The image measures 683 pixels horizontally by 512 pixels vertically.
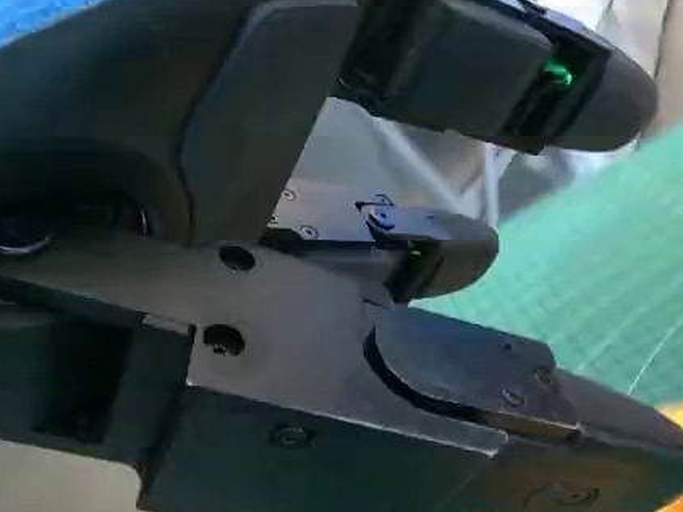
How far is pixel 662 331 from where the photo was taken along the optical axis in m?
0.27

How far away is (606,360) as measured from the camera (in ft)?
0.89

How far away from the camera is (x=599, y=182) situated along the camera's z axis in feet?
1.31

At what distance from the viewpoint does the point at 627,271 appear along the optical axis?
315 millimetres

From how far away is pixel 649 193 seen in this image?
36.1 cm

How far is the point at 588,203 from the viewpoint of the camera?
387 mm
